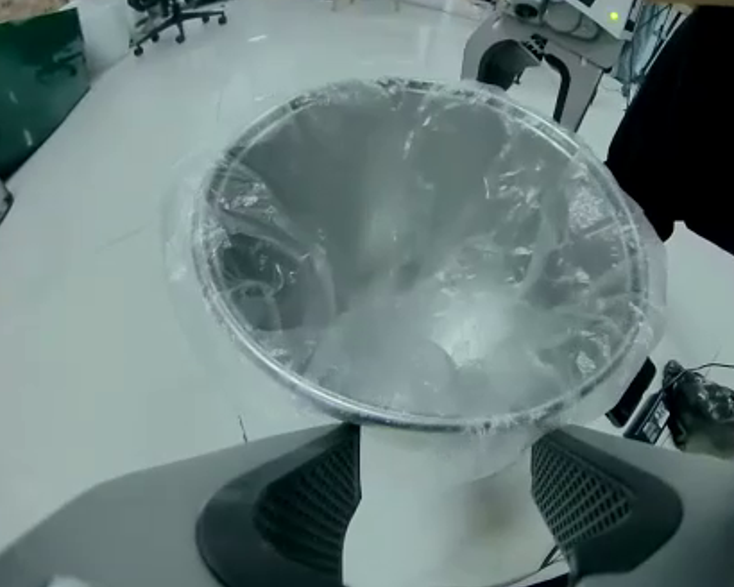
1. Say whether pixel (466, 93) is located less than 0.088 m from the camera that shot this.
No
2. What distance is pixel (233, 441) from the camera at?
0.341 m
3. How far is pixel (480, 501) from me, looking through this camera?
0.282 m
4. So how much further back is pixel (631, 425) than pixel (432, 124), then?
0.091 m
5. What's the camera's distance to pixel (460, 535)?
0.264 m
